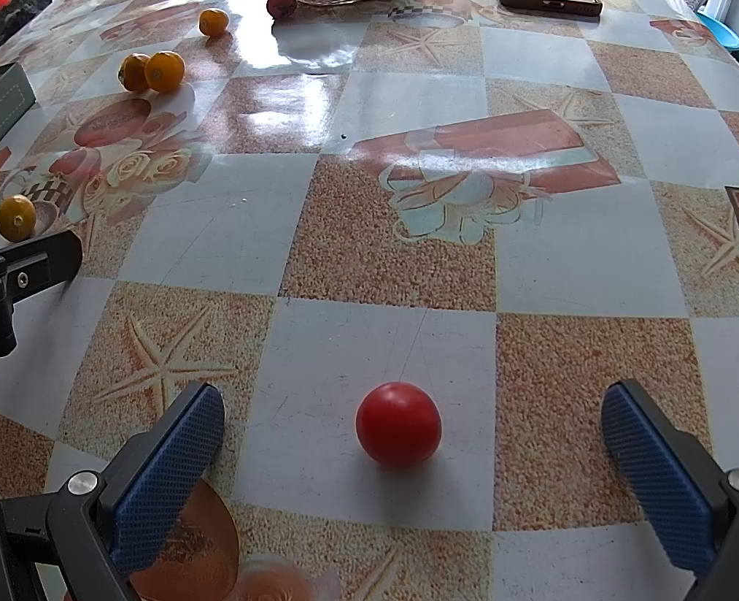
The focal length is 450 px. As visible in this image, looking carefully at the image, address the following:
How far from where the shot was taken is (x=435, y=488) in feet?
0.341

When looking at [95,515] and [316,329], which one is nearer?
[95,515]

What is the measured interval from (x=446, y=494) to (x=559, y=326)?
0.058 metres

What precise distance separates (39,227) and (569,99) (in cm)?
25.6

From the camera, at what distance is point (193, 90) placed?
0.682 ft

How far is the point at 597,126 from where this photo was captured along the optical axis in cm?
16.7

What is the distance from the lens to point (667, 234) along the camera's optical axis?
0.135m

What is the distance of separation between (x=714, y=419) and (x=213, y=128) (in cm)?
22.4

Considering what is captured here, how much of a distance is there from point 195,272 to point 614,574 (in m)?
0.154

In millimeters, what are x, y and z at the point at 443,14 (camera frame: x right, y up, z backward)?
(42, 175, -233)

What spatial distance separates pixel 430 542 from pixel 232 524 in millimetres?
50

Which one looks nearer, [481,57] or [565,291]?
[565,291]

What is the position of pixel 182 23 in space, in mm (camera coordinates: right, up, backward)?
(-145, 199, -266)

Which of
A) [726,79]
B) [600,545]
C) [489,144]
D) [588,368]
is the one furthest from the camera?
[726,79]

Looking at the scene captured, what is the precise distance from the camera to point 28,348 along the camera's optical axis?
0.134m

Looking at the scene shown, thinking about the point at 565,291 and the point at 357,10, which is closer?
the point at 565,291

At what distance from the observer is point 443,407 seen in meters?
0.115

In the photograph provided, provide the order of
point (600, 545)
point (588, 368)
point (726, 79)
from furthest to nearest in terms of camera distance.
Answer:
point (726, 79) > point (588, 368) > point (600, 545)

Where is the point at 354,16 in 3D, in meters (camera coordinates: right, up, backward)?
(-0.012, 0.174, -0.237)

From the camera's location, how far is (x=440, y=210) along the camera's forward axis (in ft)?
0.488

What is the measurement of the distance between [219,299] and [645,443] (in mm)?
125

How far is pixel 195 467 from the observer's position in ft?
0.315

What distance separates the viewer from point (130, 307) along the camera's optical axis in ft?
0.457
